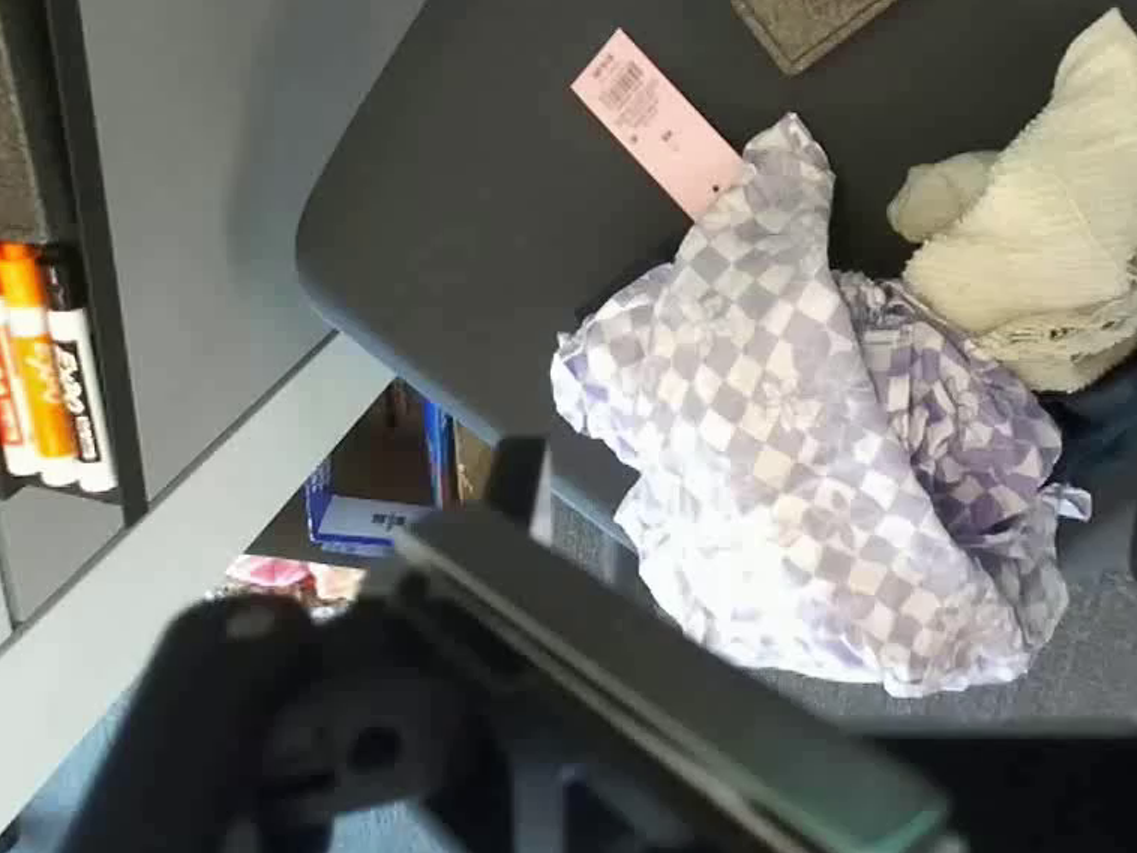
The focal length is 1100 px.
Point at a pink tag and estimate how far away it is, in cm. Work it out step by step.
Position in the image: (624, 89)
Endpoints: (628, 150), (684, 97)
Apparent span = sqrt((684 - 628)**2 + (150 - 97)**2) = 77 px
True span ~ 4.0 cm
Depth = focal length * true span / apparent span = 1100 * 4.0 / 77 = 57.1 cm
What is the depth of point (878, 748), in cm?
7.9
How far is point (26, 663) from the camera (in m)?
0.63
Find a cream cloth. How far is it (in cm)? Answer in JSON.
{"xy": [1044, 227], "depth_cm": 48.2}
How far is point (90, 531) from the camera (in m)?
0.66
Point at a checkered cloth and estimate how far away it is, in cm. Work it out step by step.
Position in the image: (837, 511)
Endpoints: (652, 271), (1000, 681)
Apparent span = sqrt((1000 - 652)**2 + (681 - 271)**2) = 538 px
True span ~ 25.9 cm
Depth = focal length * true span / apparent span = 1100 * 25.9 / 538 = 53.0 cm
